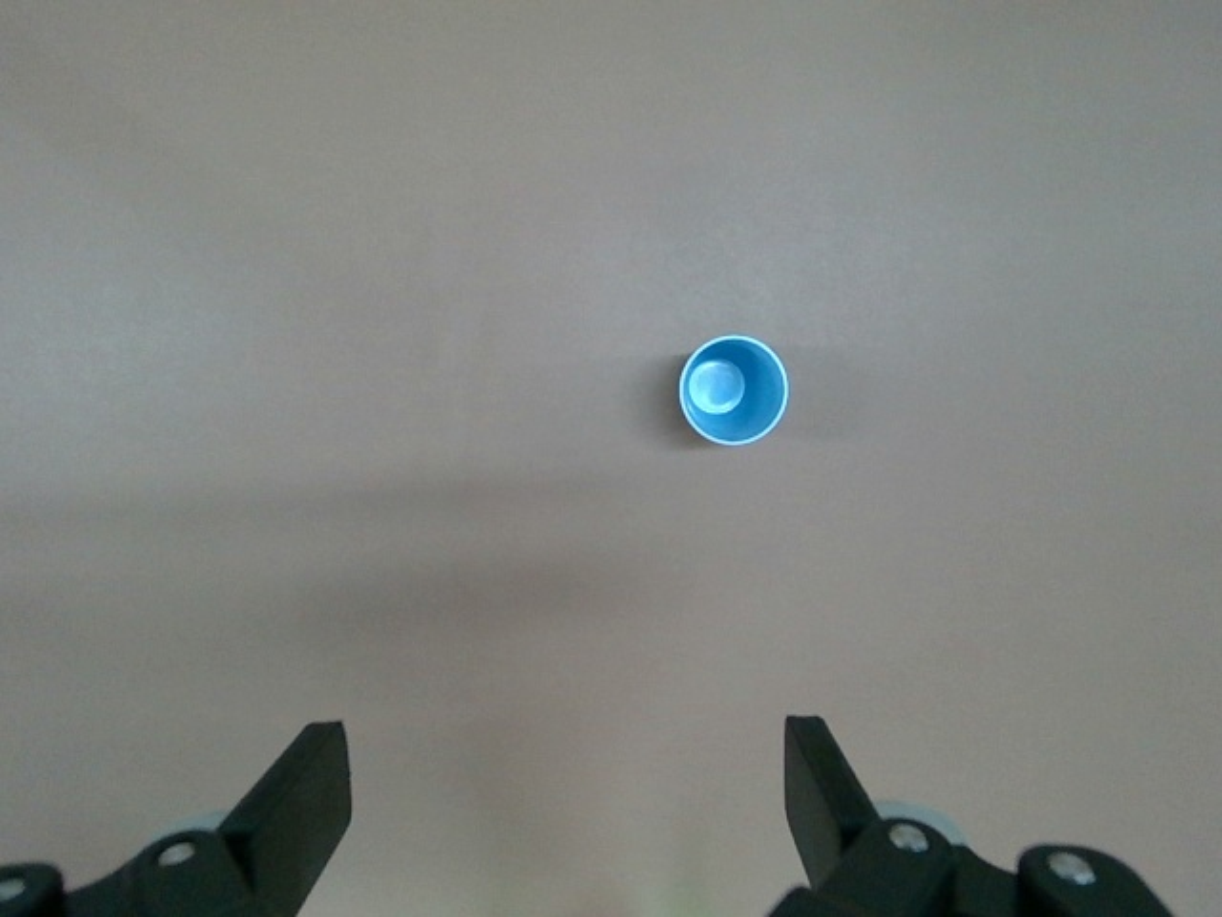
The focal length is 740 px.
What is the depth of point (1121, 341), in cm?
62.7
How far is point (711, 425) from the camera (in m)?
0.601
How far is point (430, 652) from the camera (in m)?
0.679
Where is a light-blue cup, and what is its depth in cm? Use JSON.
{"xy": [732, 383], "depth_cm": 62.0}
